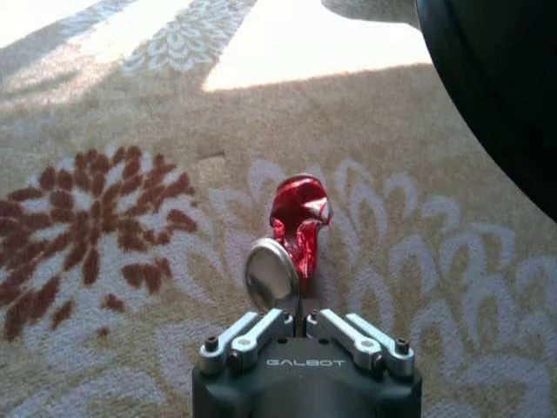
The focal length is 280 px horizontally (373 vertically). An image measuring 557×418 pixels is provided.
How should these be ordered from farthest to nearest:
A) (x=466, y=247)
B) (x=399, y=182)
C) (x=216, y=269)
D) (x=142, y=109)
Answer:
(x=142, y=109)
(x=399, y=182)
(x=466, y=247)
(x=216, y=269)

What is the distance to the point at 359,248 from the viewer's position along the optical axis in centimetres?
30.9

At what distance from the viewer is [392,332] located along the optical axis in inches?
10.04

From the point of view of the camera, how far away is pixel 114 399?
206mm

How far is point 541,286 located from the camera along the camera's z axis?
0.981ft

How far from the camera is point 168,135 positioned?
1.307ft

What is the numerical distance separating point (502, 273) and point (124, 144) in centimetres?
47.3

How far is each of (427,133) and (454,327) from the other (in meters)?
0.28

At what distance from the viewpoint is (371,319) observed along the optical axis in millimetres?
261

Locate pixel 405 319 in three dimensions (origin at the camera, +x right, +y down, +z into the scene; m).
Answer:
(0.115, 0.075, 0.264)

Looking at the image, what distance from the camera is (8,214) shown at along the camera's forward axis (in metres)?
0.29

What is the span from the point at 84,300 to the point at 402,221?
1.099 feet

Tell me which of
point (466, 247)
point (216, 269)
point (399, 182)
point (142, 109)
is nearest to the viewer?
point (216, 269)

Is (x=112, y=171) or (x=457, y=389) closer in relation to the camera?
(x=457, y=389)

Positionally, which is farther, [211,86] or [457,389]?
[211,86]

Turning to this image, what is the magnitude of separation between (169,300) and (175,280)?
0.02 m

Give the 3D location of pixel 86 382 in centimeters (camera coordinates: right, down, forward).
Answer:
(-14.7, 9.6, 21.1)

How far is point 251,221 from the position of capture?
1.045ft

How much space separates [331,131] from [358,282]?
0.21 m

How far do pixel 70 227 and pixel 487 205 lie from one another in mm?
497

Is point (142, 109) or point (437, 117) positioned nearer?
point (142, 109)

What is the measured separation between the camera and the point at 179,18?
0.68 m

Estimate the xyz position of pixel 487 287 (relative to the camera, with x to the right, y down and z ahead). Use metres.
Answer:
(0.214, 0.059, 0.292)
